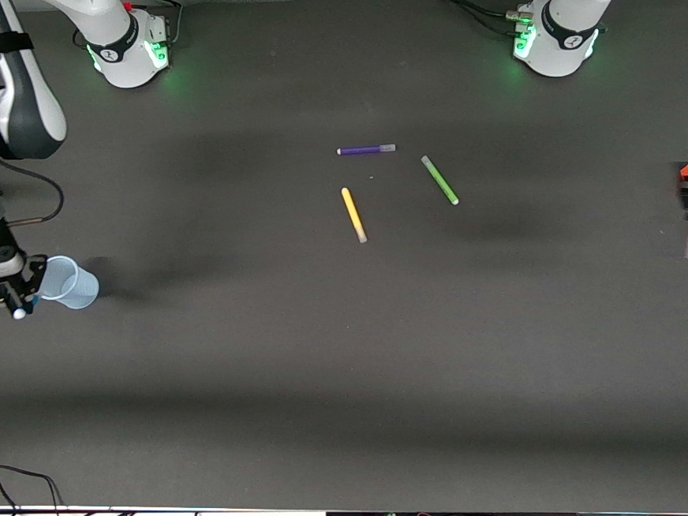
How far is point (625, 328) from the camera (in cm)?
101.5
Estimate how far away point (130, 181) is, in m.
1.18
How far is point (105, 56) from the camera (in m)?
1.16
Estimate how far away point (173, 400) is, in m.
1.00
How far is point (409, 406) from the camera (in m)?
0.98
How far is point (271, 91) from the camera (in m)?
1.24
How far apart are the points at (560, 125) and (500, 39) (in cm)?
27.1
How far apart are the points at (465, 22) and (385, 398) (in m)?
0.93
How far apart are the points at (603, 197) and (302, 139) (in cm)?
67.6
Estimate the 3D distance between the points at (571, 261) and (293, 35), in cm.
84.2
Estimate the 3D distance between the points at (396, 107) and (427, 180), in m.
0.20
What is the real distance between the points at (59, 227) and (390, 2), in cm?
96.9
